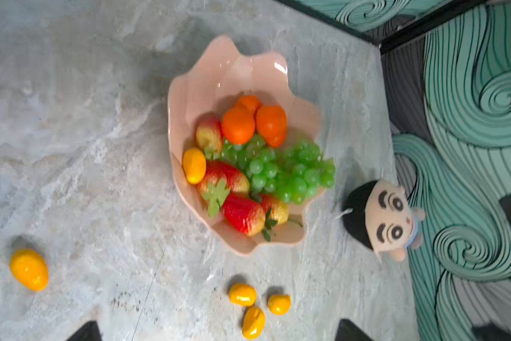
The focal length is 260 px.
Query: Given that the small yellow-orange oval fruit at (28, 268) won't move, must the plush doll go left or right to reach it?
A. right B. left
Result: B.
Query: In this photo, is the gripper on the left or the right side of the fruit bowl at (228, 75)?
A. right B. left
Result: B.
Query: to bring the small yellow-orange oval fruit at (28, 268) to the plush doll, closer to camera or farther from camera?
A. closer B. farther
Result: B.
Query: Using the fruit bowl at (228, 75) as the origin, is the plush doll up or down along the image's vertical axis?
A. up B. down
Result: B.
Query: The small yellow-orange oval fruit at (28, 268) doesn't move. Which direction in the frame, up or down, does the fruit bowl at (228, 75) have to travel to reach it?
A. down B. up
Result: A.
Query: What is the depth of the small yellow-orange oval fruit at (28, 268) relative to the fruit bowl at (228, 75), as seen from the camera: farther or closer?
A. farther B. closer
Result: B.
